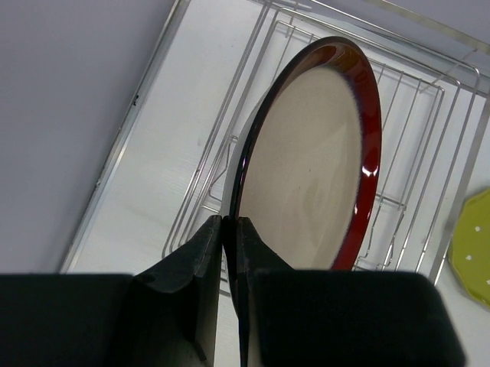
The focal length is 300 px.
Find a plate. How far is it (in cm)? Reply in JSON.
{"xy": [470, 245], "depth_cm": 45.0}
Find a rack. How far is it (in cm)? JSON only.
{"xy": [421, 93], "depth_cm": 47.5}
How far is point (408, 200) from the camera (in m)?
0.46
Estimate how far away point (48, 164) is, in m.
0.34
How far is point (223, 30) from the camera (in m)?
0.47
